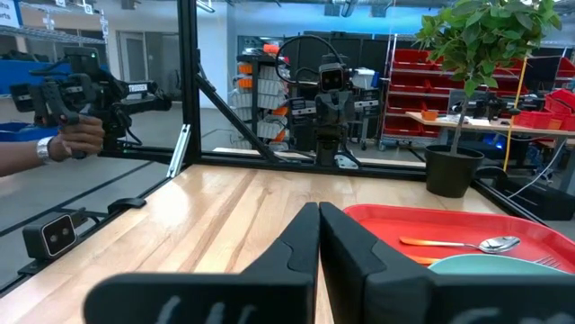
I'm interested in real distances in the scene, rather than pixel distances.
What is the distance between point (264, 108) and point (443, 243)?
259.0 cm

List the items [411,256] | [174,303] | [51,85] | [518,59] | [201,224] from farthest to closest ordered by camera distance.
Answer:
[51,85], [518,59], [201,224], [411,256], [174,303]

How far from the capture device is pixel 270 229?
0.47m

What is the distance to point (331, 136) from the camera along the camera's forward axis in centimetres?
72.2

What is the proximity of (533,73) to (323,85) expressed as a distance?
394.6 centimetres

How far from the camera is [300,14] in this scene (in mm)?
5151

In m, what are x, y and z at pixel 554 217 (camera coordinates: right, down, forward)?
(2.290, 0.459, 2.464)

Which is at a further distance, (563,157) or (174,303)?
(563,157)

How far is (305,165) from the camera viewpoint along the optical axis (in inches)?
29.16

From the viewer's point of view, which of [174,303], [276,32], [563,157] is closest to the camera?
[174,303]

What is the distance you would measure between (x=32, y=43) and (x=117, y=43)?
1538 mm

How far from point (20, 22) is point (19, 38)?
0.30 m

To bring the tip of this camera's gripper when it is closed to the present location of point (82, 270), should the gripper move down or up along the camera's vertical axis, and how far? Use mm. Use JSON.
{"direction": "down", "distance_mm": 111}

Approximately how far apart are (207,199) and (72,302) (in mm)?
282

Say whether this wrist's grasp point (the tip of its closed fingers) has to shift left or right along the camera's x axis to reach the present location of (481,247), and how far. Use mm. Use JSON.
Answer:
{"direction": "right", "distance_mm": 278}

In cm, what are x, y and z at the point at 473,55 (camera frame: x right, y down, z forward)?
(34.5, -20.3, 53.4)

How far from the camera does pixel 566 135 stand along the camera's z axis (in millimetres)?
2224

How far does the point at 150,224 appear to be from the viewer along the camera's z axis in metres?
0.46

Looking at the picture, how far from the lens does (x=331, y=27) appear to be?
5.11 m

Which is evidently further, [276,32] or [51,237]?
[276,32]

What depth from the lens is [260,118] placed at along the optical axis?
9.856 ft

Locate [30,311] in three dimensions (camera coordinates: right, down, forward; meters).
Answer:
(-0.261, 0.148, 0.288)

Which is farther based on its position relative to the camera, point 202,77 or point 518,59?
point 202,77

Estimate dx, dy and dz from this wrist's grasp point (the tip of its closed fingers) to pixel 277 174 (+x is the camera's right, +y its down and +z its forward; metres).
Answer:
(-0.041, 0.007, 0.615)

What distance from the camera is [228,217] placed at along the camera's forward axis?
1.638ft

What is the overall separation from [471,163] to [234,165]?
542 mm

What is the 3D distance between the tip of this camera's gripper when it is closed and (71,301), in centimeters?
33.4
